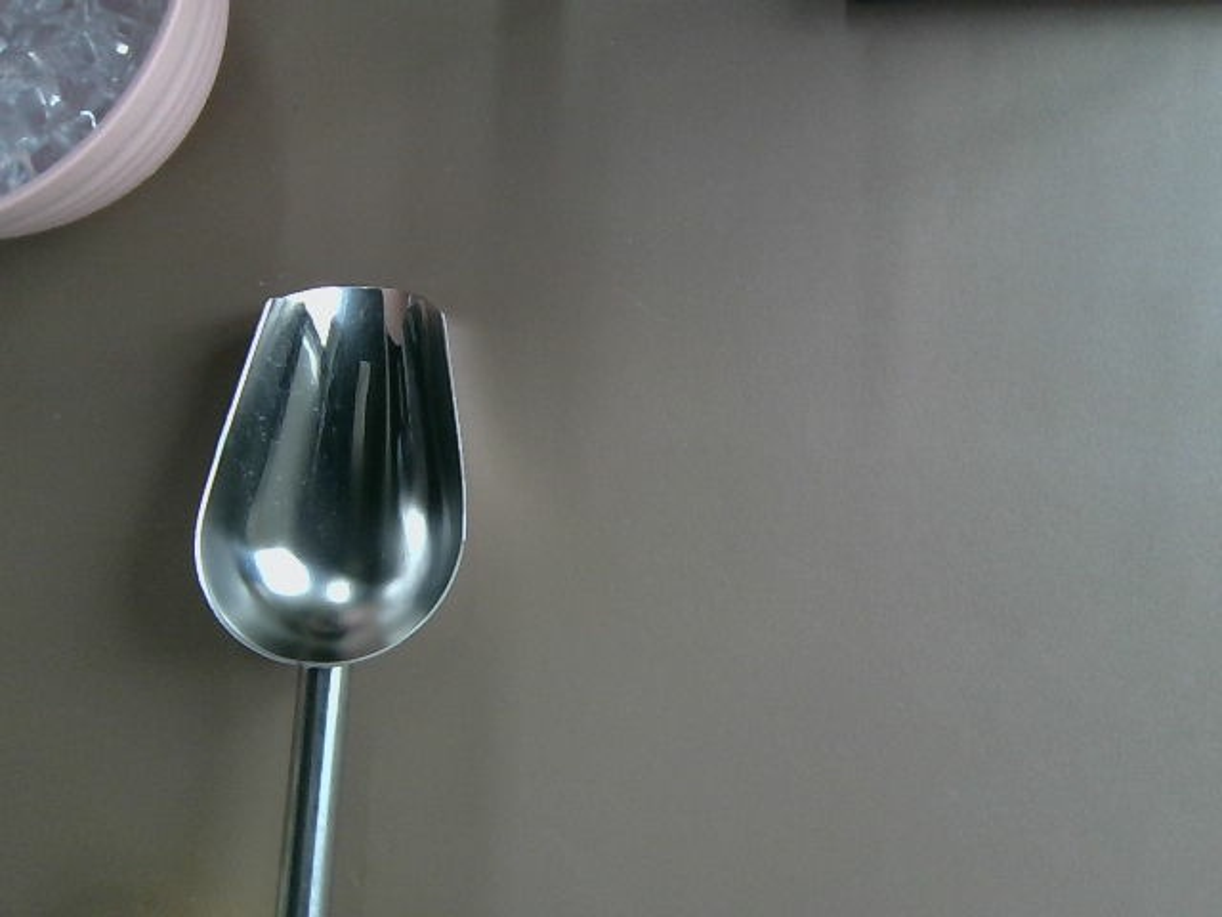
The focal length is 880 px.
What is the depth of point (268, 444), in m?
0.34
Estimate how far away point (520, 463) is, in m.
0.36
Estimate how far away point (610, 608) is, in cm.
36.4
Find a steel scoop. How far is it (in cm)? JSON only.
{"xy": [335, 480], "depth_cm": 34.4}
